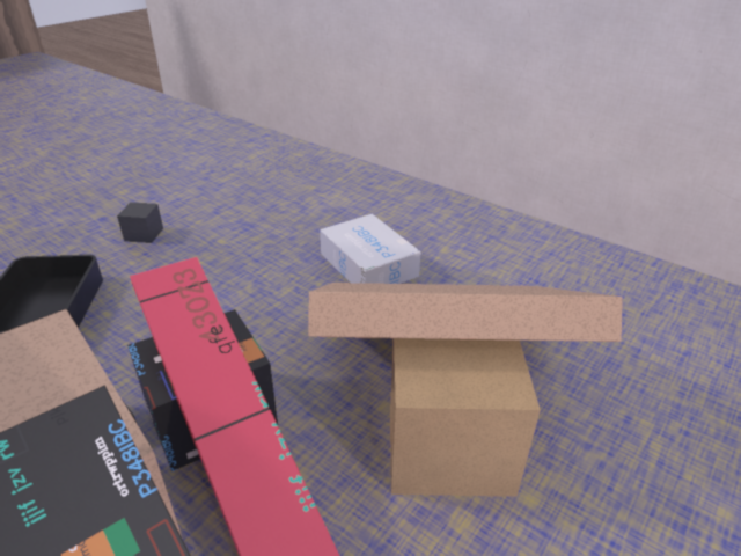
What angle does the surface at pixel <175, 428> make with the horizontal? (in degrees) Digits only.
90
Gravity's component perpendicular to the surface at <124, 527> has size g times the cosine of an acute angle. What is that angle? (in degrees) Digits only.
31
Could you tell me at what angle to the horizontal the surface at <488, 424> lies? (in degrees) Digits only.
90
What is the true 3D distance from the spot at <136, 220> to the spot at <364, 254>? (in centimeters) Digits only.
21.4
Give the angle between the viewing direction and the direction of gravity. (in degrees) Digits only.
54
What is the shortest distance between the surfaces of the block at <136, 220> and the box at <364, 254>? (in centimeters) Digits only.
15.8
